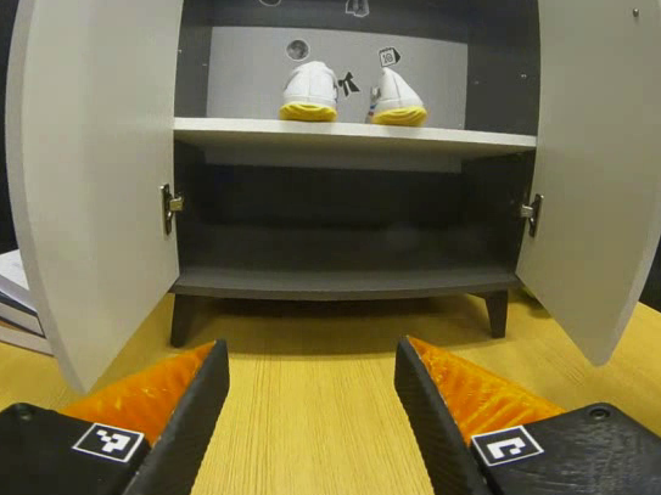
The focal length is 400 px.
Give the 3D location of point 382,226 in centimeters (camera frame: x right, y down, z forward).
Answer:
(9.8, -4.2, 72.2)

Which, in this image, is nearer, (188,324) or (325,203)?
(188,324)

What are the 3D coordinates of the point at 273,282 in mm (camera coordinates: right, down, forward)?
(-70, 51, 478)

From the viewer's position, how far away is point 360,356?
534 mm

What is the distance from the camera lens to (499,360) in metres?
0.518

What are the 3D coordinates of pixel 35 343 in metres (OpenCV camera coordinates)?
(-0.423, 0.187, 0.435)

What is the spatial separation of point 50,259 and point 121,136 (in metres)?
0.150

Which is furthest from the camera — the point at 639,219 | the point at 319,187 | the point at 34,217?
the point at 319,187

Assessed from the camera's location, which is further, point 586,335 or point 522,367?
point 522,367

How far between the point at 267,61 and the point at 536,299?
2.382ft

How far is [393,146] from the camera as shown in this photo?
556 mm

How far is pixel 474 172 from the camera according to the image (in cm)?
67.1

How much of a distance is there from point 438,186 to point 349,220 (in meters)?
0.195

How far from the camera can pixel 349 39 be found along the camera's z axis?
1.996 feet

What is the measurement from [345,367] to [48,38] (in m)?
0.516

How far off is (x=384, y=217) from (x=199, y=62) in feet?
1.558

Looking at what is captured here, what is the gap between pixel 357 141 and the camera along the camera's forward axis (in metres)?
0.511

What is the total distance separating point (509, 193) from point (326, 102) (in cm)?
33.5

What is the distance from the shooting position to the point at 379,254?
586 millimetres

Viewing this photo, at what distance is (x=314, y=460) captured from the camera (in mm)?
349

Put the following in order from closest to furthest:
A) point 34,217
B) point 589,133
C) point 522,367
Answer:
point 34,217 < point 589,133 < point 522,367

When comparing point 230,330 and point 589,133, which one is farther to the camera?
point 230,330

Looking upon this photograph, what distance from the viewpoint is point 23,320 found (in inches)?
16.79
